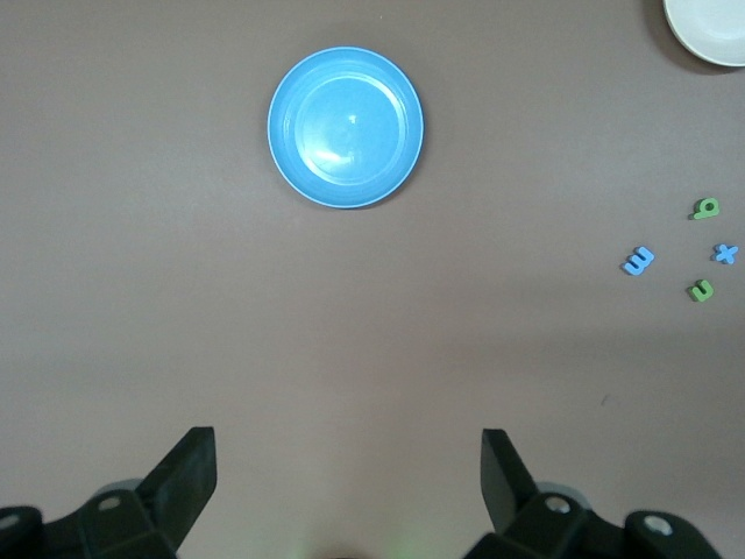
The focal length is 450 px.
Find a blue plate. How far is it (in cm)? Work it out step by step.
Position in the image: (345, 127)
Endpoints: (290, 72), (401, 183)
Span in the image = √((401 - 290)² + (183 - 72)²) = 157 px
Physical span ≈ 19.8 cm
Distance from the camera = focal length × physical span / span in the image = 450 × 19.8 / 157 = 56.8 cm
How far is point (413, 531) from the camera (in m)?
0.670
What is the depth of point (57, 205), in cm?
62.0
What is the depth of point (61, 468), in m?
0.673
